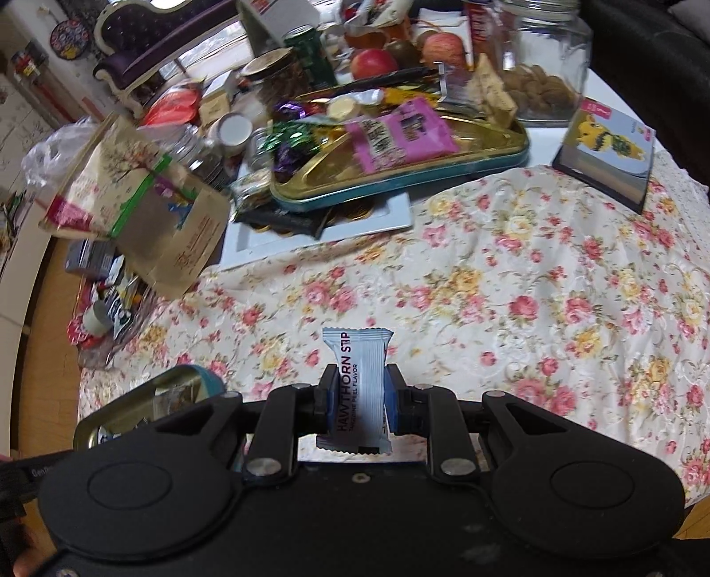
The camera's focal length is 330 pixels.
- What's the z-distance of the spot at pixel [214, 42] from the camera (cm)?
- Roughly 188.9 cm
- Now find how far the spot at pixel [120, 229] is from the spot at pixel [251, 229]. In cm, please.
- Roughly 17.1 cm
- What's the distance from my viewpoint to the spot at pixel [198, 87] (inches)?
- Roughly 21.8 in
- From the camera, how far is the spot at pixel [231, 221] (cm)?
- Roughly 39.8 cm
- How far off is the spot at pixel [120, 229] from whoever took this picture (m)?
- Roughly 0.306 m
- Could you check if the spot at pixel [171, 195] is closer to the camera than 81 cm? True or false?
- True
